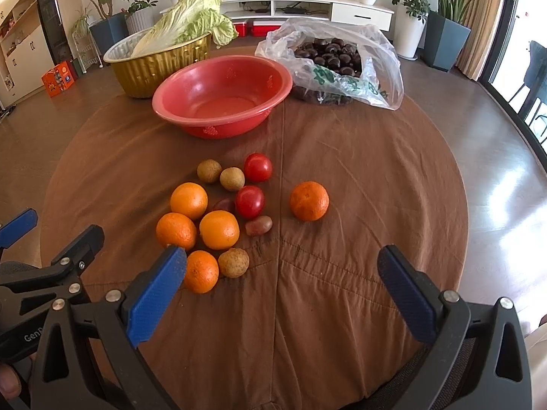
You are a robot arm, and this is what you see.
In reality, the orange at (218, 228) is 3.4 cm wide.
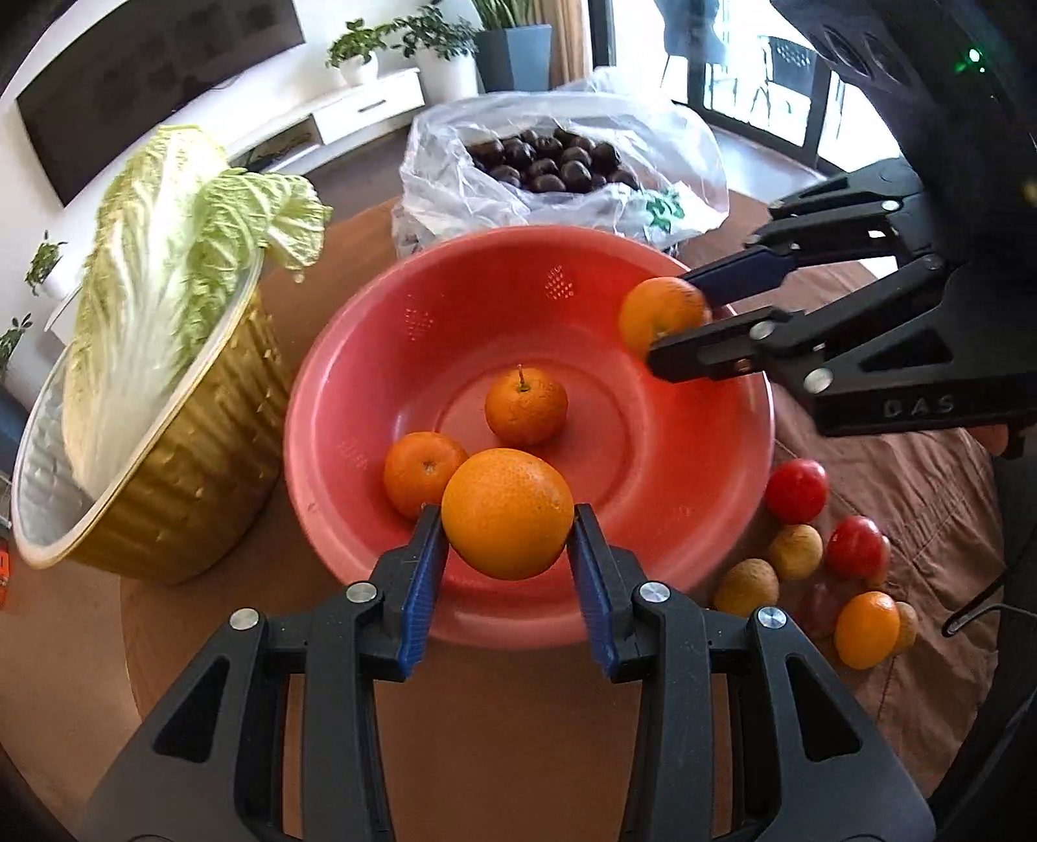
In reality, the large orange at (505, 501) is 3.5 cm wide.
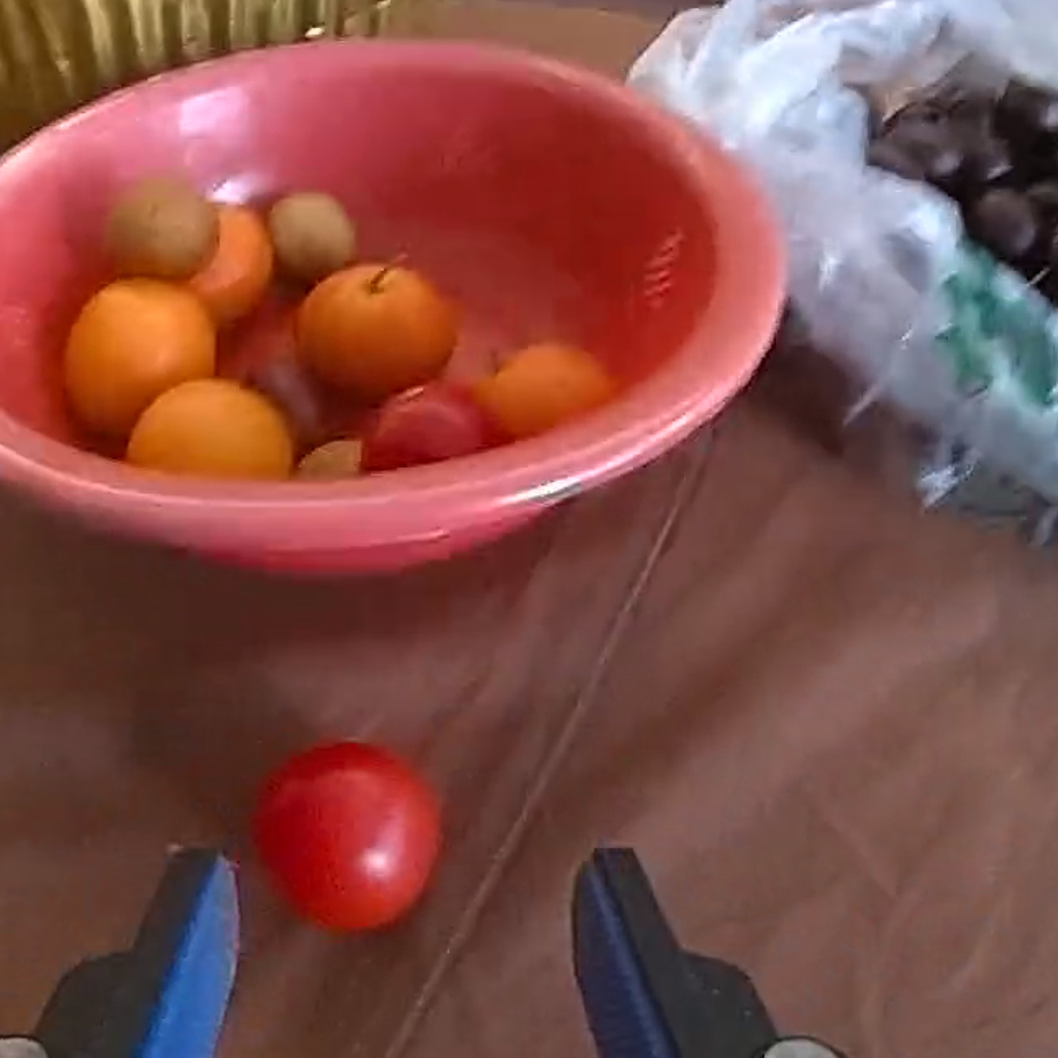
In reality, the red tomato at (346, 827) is 2.9 cm wide.
